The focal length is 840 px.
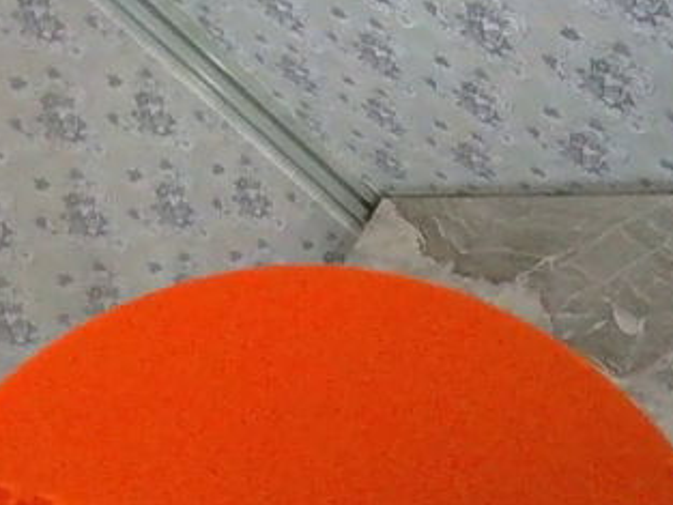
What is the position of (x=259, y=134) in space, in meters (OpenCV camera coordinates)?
(-0.078, -0.117, 0.843)

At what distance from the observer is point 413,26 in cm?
60.8

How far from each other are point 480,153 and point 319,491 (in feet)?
2.22

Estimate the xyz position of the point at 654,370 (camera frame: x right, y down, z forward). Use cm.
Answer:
(19.4, 7.3, 51.8)

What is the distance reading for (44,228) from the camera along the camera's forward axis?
2.403 feet

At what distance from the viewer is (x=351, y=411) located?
0.182 feet

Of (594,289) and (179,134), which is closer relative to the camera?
(594,289)

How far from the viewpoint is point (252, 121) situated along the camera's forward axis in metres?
0.83

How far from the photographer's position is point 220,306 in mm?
58

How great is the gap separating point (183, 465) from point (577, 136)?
60.4cm

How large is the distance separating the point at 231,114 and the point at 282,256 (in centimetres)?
15.4

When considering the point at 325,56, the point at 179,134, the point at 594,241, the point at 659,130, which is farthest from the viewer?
the point at 179,134

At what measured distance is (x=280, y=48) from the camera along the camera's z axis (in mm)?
733

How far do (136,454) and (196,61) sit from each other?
77.2 cm

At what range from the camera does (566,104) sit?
1.946 ft

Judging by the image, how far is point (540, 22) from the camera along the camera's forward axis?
0.54 m

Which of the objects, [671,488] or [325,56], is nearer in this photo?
[671,488]

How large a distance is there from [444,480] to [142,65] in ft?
2.53

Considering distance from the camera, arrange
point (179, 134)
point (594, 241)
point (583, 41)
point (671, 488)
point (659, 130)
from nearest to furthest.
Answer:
1. point (671, 488)
2. point (583, 41)
3. point (659, 130)
4. point (594, 241)
5. point (179, 134)

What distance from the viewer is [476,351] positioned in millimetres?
59

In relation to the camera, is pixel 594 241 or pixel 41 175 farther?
pixel 41 175

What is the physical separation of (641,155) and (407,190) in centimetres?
28.9

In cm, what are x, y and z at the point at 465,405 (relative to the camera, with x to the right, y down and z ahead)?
(0.9, 1.0, 5.7)
